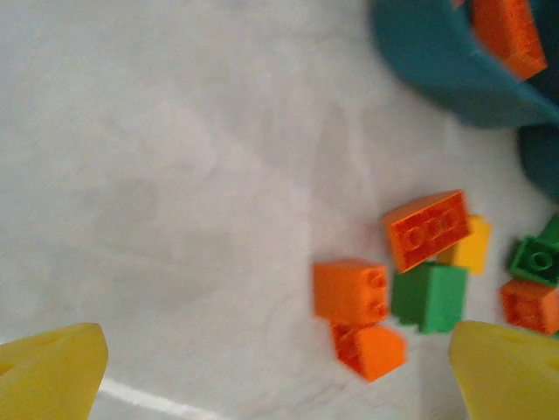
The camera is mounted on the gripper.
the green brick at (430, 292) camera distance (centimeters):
20.2
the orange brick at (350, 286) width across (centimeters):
4.1
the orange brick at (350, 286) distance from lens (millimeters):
189
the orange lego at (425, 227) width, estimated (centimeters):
3.7
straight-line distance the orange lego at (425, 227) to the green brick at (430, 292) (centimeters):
4.1
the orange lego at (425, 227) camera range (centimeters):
21.7
